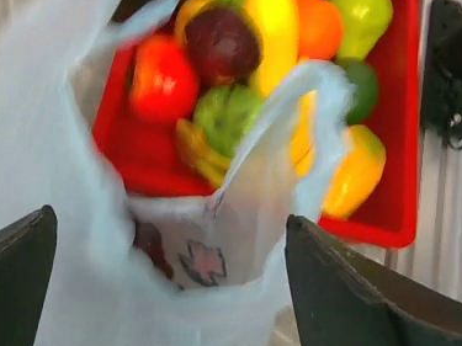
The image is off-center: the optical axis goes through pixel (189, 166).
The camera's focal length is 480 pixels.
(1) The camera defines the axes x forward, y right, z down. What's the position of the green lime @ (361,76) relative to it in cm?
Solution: 48.0, 17.2, -9.0
